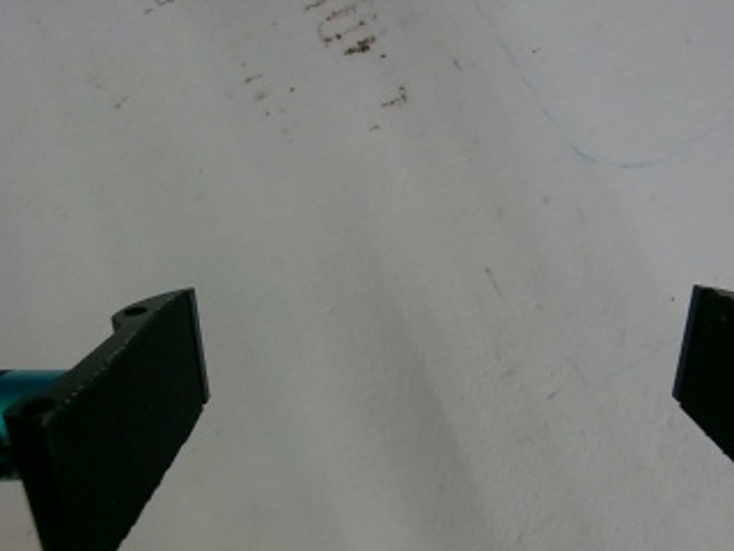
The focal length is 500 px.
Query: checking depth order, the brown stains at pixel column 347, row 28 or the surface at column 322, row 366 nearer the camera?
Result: That would be the surface at column 322, row 366.
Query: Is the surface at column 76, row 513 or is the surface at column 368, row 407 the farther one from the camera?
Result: It's the surface at column 368, row 407.
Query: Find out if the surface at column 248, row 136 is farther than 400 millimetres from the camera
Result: No
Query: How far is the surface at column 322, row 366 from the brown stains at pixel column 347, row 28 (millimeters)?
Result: About 163 millimetres, straight-line.
